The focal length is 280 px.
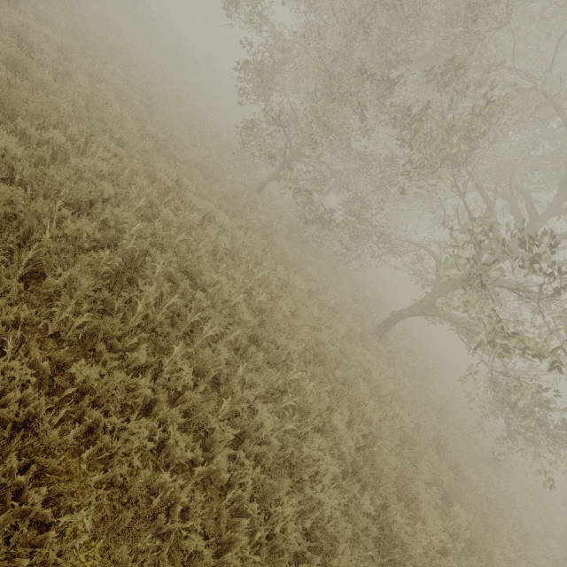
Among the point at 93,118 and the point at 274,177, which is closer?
the point at 93,118

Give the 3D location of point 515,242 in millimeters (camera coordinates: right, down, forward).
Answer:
(7253, -1290, 8875)

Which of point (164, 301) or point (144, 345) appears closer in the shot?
point (144, 345)

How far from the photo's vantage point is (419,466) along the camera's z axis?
6.88 m

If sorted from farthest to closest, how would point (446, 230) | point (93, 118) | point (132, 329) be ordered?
point (446, 230) → point (93, 118) → point (132, 329)

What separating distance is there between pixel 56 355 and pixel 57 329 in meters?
0.42

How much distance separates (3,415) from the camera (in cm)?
272

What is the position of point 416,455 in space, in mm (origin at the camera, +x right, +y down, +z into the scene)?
(3318, 4288, 7055)

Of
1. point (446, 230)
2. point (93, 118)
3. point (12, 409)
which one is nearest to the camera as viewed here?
point (12, 409)

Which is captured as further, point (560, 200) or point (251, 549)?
point (560, 200)

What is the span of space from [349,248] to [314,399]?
26.0 ft

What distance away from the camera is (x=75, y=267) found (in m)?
3.93

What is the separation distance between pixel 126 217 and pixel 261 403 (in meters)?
4.29

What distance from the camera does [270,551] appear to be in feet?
11.9

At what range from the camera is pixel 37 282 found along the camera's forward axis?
13.3 ft

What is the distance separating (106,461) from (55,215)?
3.45 metres

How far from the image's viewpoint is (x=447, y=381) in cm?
1346

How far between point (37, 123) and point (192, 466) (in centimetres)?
756

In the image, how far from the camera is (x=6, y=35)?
7.69 m

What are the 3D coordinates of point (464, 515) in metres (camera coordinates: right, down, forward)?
(3.95, 5.05, 6.18)

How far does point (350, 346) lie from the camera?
28.6ft

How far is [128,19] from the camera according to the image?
2220 centimetres
